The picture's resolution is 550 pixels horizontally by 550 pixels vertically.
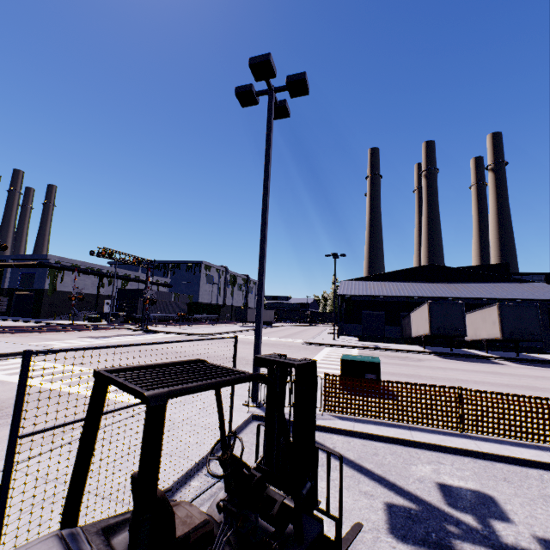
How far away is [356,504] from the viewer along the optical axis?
401cm

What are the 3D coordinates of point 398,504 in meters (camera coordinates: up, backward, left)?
(-3.37, -4.04, -1.81)

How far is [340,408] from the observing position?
7.75m

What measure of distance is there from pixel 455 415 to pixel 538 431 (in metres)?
1.58

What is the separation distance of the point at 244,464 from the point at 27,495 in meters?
3.55

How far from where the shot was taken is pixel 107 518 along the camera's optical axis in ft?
6.79

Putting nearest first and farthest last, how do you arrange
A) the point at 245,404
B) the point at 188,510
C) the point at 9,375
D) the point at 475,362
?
the point at 188,510, the point at 245,404, the point at 9,375, the point at 475,362

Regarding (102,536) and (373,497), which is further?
(373,497)

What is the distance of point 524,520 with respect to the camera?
3.84 m

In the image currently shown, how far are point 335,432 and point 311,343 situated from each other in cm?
2105

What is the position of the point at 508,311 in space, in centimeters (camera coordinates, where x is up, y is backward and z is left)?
(-286, -2153, -1827)

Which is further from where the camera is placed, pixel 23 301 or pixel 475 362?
pixel 23 301

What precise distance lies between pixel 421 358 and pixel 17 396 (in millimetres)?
23661

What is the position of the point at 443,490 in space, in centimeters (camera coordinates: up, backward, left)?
(-348, -444, -273)

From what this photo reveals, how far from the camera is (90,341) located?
2177 cm

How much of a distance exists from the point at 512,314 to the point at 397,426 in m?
21.4

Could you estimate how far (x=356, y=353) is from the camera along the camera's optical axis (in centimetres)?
2223

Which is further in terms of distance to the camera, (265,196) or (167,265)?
(167,265)

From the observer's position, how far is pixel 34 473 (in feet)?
13.5

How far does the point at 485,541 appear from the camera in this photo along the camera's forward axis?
343cm

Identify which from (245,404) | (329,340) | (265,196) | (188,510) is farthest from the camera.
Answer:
(329,340)

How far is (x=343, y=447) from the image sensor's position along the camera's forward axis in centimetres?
575

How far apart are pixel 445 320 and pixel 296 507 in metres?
24.4
